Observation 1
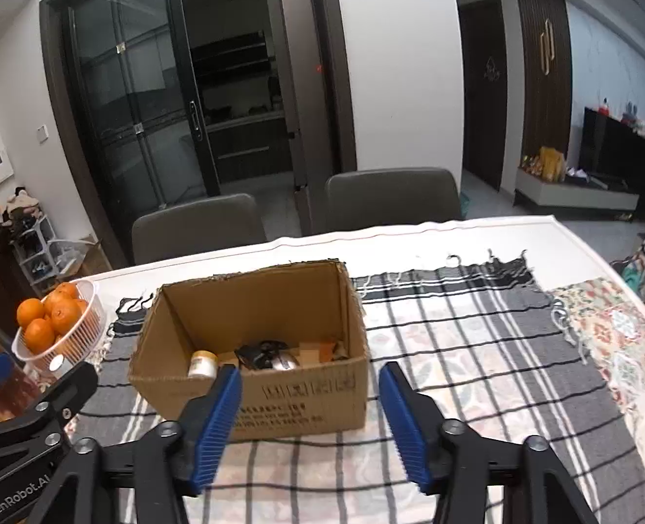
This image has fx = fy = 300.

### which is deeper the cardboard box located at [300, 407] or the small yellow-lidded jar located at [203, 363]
the small yellow-lidded jar

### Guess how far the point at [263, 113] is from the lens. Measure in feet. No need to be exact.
10 feet

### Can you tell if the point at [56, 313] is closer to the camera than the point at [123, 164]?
yep

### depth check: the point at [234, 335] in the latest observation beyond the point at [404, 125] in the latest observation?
nope

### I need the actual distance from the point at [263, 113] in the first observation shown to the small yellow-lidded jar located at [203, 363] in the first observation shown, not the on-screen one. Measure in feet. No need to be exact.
11 feet

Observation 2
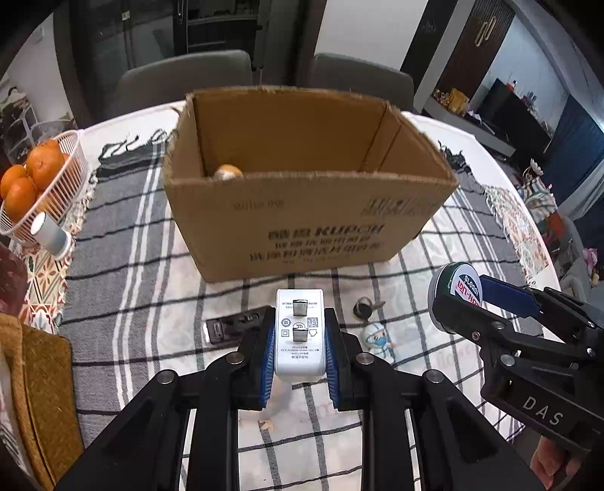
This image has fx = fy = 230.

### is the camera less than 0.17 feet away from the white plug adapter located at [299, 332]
nope

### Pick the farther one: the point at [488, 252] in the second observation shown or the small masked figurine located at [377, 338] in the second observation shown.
the point at [488, 252] in the second observation shown

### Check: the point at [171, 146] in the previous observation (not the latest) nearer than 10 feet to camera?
yep

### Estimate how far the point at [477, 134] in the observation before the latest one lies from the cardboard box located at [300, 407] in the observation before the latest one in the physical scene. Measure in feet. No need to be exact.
12 feet

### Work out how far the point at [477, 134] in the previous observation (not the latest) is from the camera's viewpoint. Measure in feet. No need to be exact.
10 feet

